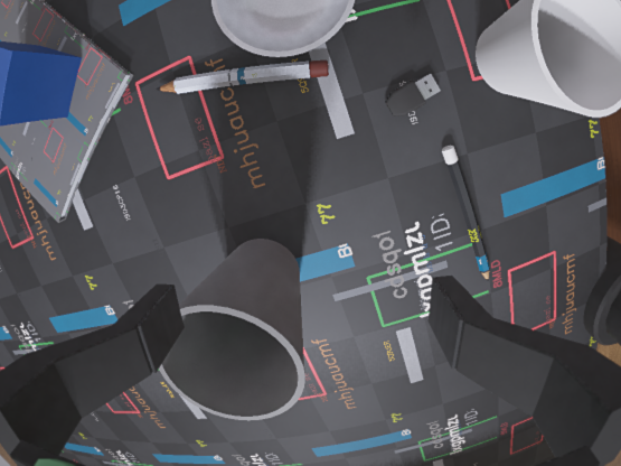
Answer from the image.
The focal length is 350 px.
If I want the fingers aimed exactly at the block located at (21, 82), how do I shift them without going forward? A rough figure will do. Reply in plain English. 166 mm to the left and 96 mm up to line up with the block located at (21, 82).
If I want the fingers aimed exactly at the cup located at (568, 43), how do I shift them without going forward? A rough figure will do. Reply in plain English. 149 mm to the right and 114 mm up to line up with the cup located at (568, 43).
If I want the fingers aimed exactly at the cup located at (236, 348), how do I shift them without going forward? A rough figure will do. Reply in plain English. 44 mm to the left and 67 mm down to line up with the cup located at (236, 348).
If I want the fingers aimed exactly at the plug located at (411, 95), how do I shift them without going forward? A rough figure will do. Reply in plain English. 59 mm to the right and 77 mm up to line up with the plug located at (411, 95).
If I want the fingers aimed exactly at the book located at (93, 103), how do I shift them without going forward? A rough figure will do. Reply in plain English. 148 mm to the left and 81 mm up to line up with the book located at (93, 103).
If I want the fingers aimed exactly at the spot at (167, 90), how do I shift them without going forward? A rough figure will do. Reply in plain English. 90 mm to the left and 84 mm up to line up with the spot at (167, 90).
